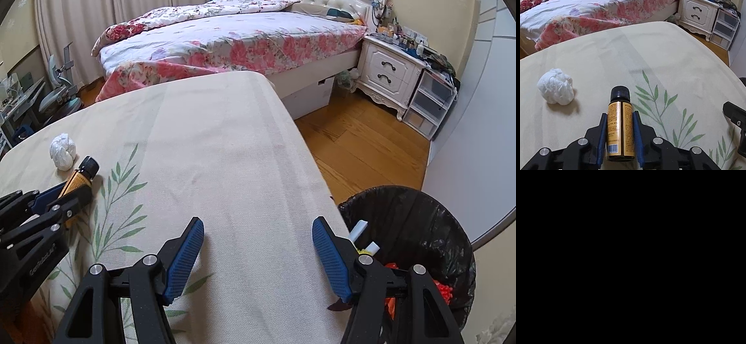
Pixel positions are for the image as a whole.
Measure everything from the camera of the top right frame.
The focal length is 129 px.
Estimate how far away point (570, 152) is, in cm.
6.3
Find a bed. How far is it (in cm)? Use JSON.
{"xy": [597, 2], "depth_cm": 50.8}
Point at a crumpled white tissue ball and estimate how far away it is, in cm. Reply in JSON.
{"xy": [556, 89], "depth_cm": 12.6}
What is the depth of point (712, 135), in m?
0.109
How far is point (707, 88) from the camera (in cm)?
15.0
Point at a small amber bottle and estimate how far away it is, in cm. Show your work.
Position in the image: (621, 129)
Edges: (607, 123), (633, 123)
Span in the image = 633 - 607 = 26 px
True span ≈ 2.1 cm
Distance from the camera = focal length * true span / span in the image = 129 * 2.1 / 26 = 10.4 cm
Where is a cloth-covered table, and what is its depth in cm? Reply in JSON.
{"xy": [681, 53], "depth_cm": 20.1}
